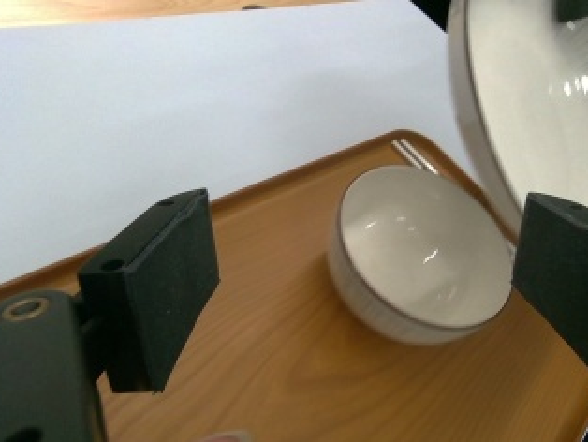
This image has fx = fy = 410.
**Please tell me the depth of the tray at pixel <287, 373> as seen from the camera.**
roughly 23.2 centimeters

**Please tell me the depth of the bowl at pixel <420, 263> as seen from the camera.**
roughly 27.9 centimeters

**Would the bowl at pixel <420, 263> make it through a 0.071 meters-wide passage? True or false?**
false

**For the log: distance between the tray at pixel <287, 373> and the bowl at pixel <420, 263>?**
roughly 11.4 centimeters

